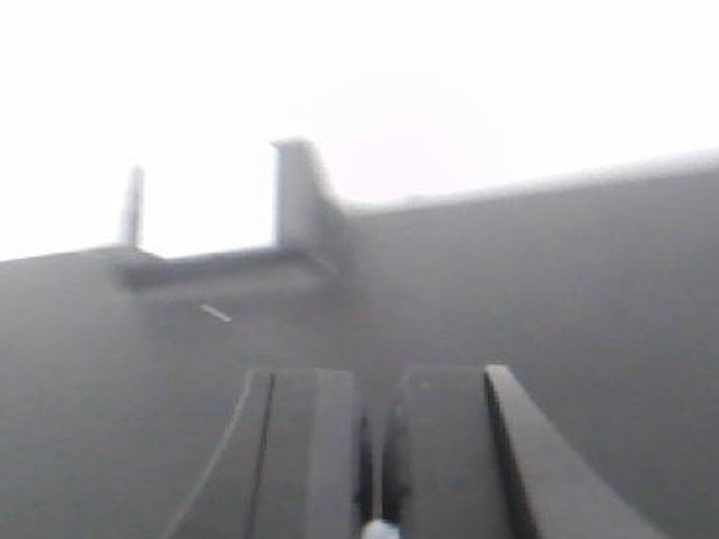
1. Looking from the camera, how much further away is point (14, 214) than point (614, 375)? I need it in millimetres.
276 millimetres more distance.
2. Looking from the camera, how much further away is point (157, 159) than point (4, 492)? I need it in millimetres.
213 millimetres more distance.
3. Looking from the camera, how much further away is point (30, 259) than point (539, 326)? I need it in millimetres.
233 millimetres more distance.
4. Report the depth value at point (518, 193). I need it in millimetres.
723 millimetres, roughly.
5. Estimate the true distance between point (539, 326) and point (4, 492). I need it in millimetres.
About 306 millimetres, straight-line.
